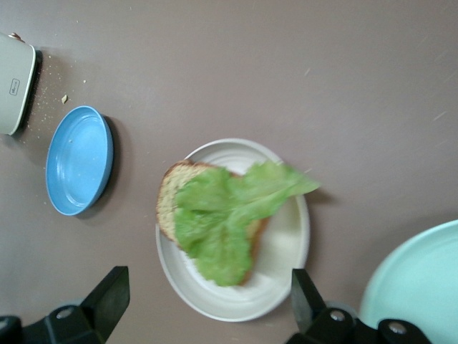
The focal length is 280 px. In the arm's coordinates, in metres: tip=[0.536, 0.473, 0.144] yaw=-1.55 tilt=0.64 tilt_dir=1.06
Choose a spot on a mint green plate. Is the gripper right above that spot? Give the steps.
Mint green plate: pixel (412, 288)
Spot straight below the gripper: (290, 254)
Offset right in the picture ≈ 0.100 m
Offset up in the picture ≈ -0.023 m
Picture right, in the arm's axes = (cos(yaw), sin(yaw)) = (cos(-1.55), sin(-1.55)) = (0.021, -1.000)
Picture up, in the arm's axes = (-sin(yaw), cos(yaw)) = (1.000, 0.021)
Move = offset right * picture right + offset up * picture up = 0.100 * (0.021, -1.000) + (-0.023) * (1.000, 0.021) = (-0.021, -0.100) m
Goal = tip + move = (0.536, 0.473) + (-0.021, -0.100) = (0.515, 0.373) m
Length of the move = sqrt((-0.021)^2 + (-0.100)^2) = 0.102 m
Lined up (within 0.02 m)? 0.102 >= 0.02, so no
